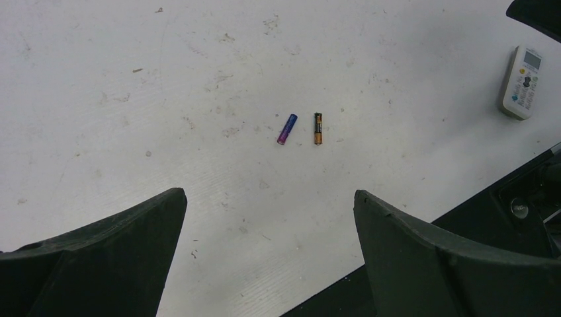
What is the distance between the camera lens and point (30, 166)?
31.4 centimetres

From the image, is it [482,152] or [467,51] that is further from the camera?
[467,51]

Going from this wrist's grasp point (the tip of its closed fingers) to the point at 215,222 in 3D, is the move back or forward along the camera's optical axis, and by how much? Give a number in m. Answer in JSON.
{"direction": "forward", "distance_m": 0.190}

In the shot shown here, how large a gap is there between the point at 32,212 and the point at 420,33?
22.75 inches

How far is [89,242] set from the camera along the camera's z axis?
7.7 centimetres

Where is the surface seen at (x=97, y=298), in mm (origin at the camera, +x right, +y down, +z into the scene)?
(-50, 38, 78)

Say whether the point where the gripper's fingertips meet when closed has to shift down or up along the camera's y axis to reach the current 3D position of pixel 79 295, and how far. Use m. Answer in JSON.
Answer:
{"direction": "down", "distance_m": 0.017}

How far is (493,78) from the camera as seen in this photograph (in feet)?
1.519

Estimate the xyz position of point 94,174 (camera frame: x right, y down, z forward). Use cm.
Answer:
(-21.1, 1.4, 32.5)

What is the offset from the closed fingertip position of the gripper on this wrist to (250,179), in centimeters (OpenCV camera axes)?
(-3.0, 0.5, 20.8)

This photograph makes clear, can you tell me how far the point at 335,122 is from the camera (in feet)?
1.294

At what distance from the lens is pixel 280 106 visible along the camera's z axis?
38.4cm

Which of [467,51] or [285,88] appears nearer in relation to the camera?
[285,88]

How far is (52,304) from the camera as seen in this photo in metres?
0.064

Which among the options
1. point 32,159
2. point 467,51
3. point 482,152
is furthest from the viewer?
point 467,51

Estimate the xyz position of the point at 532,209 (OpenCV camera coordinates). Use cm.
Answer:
(37.5, 7.1, 41.9)

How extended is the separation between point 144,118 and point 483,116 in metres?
0.494

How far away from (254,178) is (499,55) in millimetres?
463

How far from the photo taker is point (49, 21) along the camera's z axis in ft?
1.149

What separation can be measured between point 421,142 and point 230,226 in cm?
29.3

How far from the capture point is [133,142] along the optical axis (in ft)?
1.115

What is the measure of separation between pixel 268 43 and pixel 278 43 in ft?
0.047

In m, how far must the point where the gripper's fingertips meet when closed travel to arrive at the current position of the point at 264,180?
0.211

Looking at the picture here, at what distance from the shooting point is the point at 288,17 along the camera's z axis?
1.362 feet

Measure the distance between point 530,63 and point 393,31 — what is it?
9.04 inches

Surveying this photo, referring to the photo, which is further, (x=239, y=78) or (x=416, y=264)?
(x=239, y=78)

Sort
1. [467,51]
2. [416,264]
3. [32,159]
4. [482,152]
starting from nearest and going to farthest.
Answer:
[416,264] → [32,159] → [482,152] → [467,51]
